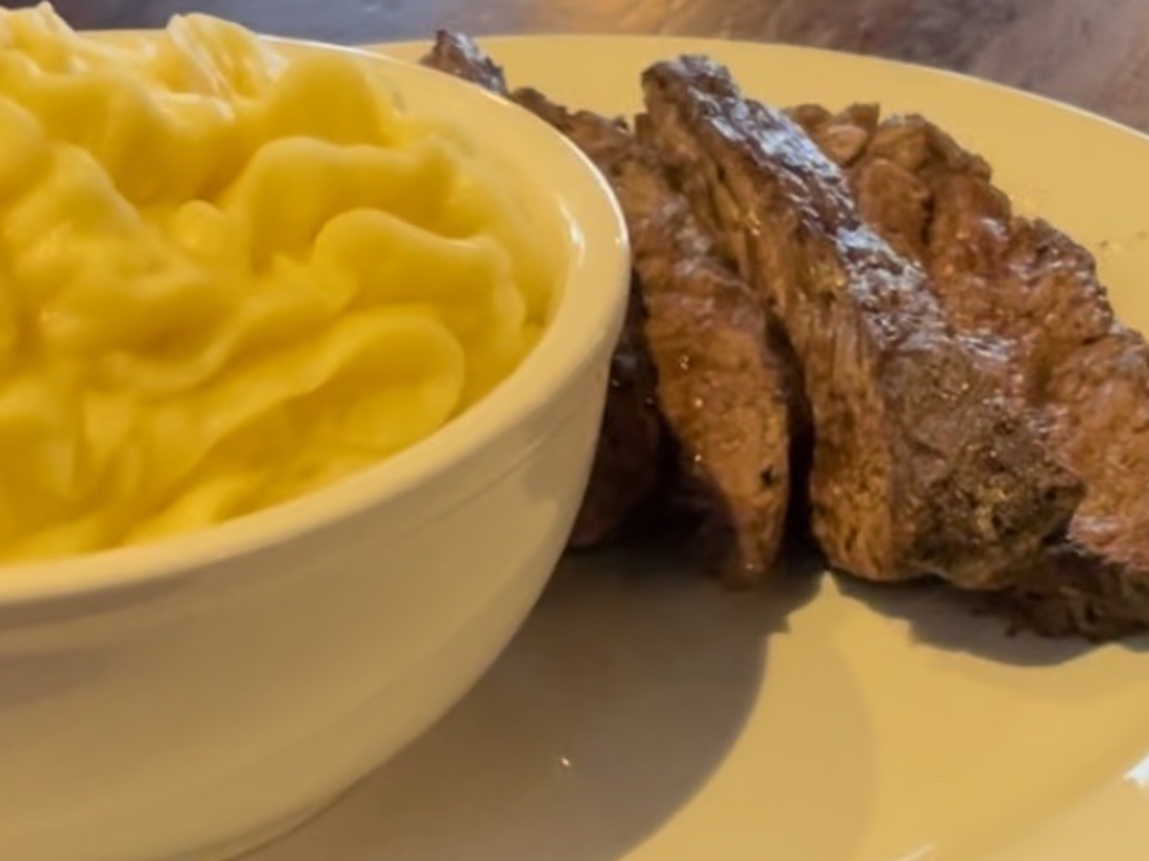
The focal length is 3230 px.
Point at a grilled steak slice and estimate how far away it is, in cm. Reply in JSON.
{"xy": [688, 341], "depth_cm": 43.1}
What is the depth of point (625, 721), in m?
0.40
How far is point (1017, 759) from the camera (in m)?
0.38
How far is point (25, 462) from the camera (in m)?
0.34
